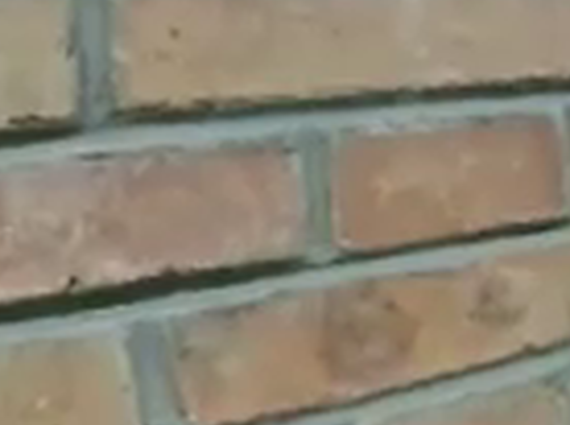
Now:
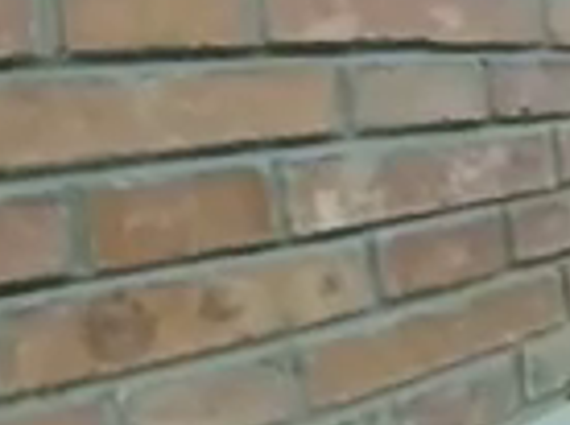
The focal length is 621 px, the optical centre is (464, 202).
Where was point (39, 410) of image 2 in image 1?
out of view
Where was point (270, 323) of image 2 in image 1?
[556, 329]
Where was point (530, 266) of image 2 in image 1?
out of view
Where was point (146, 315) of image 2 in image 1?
[402, 318]
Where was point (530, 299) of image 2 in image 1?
out of view
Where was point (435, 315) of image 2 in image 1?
out of view
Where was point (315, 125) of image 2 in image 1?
out of view
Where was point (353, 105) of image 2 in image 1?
out of view
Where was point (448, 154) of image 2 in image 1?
out of view
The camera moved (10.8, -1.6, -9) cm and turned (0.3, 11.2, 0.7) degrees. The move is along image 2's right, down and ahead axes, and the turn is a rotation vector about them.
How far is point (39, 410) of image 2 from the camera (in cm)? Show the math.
Same point in image 1: out of view, so can't triangulate
Estimated depth ≈ 29.0 cm
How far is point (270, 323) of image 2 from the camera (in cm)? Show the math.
Same point in image 1: (556, 329)
Lens distortion: too large to triangulate
Estimated depth ≈ 37.2 cm
